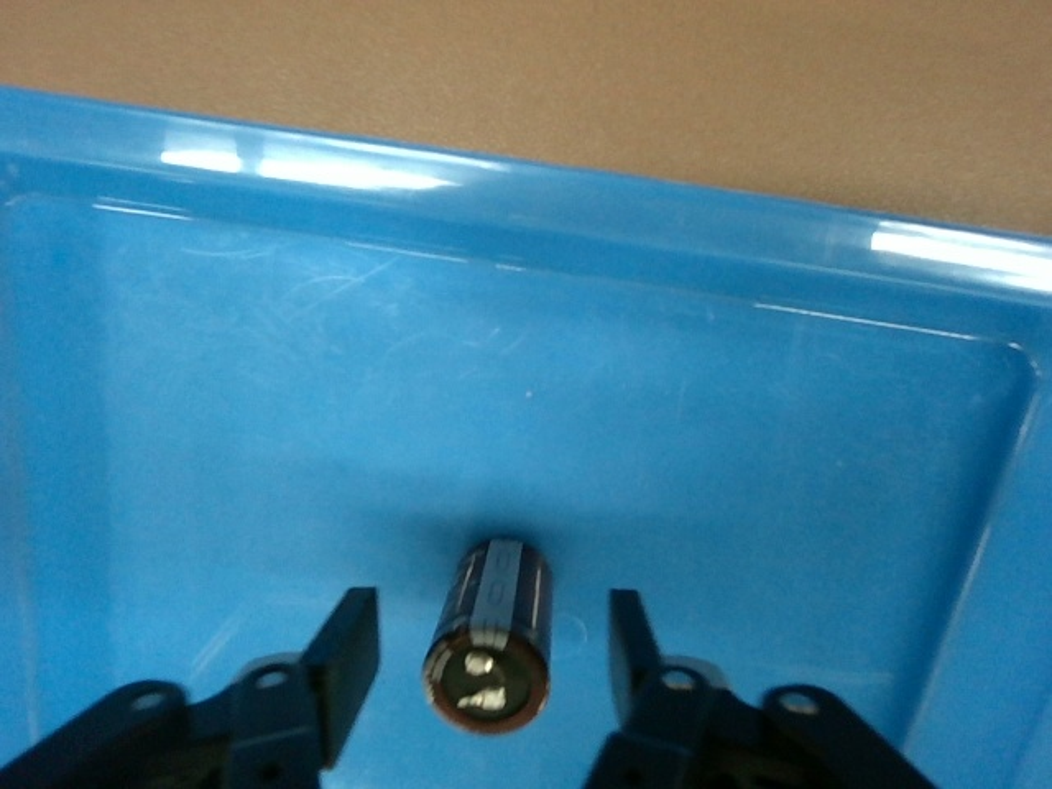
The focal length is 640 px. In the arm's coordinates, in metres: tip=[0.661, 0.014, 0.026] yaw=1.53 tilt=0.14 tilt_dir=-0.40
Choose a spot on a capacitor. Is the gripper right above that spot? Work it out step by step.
Capacitor: at (489, 635)
Going straight down, the gripper lands at: (491, 642)
Gap right in the image ≈ 0.001 m
Gap up in the image ≈ 0.013 m
Image right, in the arm's axes = (cos(yaw), sin(yaw)) = (cos(1.53), sin(1.53)) = (0.041, 0.999)
Image up, in the arm's axes = (-sin(yaw), cos(yaw)) = (-0.999, 0.041)
Move = gap right · image right + gap up · image up = 0.001 · (0.041, 0.999) + 0.013 · (-0.999, 0.041) = (-0.013, 0.002) m
Target = tip + move = (0.661, 0.014) + (-0.013, 0.002) = (0.648, 0.016) m
Distance to move = √((-0.013)² + 0.002²) = 0.013 m
Lined up (within 0.02 m)? 0.013 < 0.02, so yes
